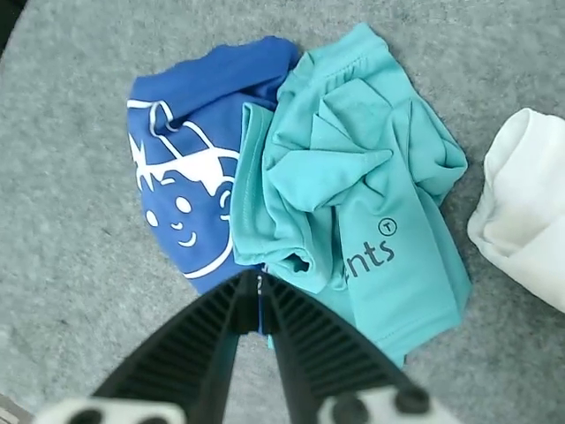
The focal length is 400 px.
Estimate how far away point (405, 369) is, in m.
0.278
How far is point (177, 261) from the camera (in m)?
0.293
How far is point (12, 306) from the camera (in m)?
0.334
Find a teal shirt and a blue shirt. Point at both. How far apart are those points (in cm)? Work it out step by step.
Teal shirt: at (353, 177), depth ≈ 24.7 cm
Blue shirt: at (203, 97), depth ≈ 26.0 cm
Offset in the image plane ≈ 10.9 cm
Depth offset = 26.0 - 24.7 = 1.3 cm
Distance = √(offset in the image plane² + depth offset²) = √(10.9² + 1.3²) = 11.0 cm
